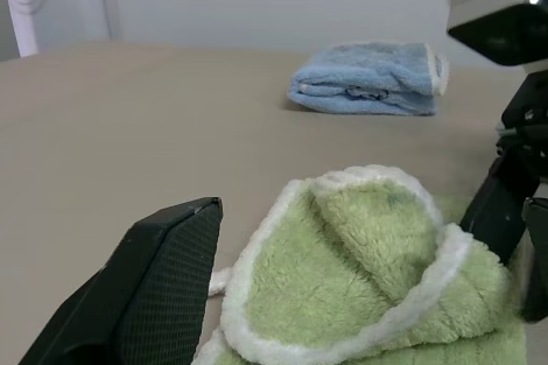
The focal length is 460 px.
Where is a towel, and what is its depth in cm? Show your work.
Location: (370, 77)
Edge pixels: (293, 76), (447, 79)
Size in pixels = √((447 − 293)² + (79 − 76)²) = 154 px
Real size ≈ 15.1 cm
Distance = focal length × real size / size in pixels = 460 × 15.1 / 154 = 45.1 cm
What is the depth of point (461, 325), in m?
0.164
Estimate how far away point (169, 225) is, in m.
0.079
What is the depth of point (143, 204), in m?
0.282
